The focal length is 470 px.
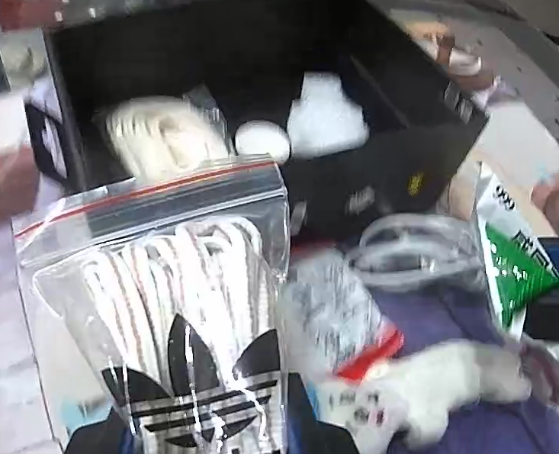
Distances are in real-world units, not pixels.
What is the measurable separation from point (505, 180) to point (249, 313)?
0.24m

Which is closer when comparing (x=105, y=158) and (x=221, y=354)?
(x=221, y=354)

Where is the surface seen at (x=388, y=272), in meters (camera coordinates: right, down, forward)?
(0.048, 0.019, 0.201)

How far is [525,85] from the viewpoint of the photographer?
383 mm

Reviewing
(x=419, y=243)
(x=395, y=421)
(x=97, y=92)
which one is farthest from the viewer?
(x=97, y=92)

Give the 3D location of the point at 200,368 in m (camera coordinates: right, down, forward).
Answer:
(-0.018, 0.032, 0.102)

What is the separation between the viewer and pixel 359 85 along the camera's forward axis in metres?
0.27

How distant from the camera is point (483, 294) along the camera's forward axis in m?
0.23

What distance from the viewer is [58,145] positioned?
0.573 feet

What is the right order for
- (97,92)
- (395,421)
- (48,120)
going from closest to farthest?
(395,421), (48,120), (97,92)

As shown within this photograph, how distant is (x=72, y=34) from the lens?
192 millimetres

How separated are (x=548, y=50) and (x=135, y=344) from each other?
0.55 m

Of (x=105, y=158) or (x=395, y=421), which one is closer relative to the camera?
(x=395, y=421)

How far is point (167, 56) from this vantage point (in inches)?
9.03

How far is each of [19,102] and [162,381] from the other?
0.23m

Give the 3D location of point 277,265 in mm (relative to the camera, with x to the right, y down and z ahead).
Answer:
(-1, 10, 125)

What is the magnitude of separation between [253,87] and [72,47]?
4.36 inches

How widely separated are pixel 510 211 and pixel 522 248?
1.3cm

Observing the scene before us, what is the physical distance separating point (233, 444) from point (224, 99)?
0.680 feet

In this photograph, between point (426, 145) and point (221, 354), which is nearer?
point (221, 354)

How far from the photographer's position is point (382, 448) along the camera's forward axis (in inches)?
5.70

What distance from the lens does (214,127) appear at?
0.24 meters

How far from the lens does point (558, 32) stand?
141.4cm
